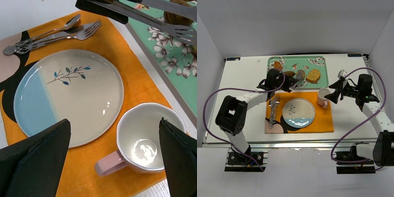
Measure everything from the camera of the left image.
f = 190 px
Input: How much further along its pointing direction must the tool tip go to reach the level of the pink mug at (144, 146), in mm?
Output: 60 millimetres
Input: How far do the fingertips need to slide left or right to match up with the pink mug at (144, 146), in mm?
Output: right 42 millimetres
